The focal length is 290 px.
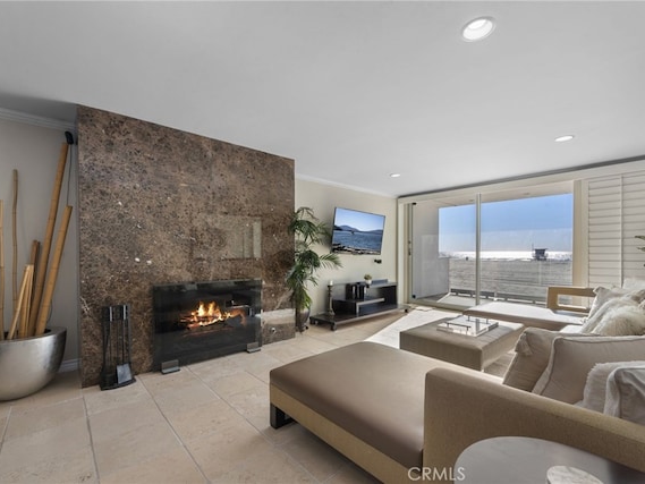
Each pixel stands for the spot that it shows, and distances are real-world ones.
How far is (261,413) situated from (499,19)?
9.27 feet

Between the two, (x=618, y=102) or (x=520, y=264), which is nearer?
(x=618, y=102)

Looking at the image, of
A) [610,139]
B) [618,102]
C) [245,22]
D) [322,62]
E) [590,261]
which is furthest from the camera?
[590,261]

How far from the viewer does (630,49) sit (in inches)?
64.4

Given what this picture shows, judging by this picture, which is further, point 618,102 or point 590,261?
point 590,261

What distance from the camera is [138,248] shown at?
282 cm

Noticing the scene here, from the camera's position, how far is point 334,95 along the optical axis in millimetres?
2263

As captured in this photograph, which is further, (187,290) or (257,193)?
(257,193)

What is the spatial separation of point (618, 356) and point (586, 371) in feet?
0.49

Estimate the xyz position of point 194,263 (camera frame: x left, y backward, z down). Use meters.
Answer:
(1.35, -3.14, 0.23)

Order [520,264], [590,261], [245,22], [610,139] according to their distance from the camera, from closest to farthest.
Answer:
[245,22], [610,139], [590,261], [520,264]

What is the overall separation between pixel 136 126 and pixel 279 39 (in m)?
1.87

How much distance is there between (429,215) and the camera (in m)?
6.12

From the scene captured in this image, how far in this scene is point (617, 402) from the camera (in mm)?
810

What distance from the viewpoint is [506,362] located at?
9.62 ft

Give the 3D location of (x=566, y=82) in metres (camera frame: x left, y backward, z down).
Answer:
(-1.74, -1.98, -1.14)

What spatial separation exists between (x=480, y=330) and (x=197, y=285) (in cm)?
282

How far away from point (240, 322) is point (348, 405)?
2.26 metres

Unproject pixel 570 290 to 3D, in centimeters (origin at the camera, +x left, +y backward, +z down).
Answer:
(-326, -363, 64)

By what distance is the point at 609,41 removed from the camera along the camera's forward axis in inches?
62.2

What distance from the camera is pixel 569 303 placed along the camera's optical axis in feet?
13.5

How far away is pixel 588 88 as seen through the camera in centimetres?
206

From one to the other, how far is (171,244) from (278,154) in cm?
167
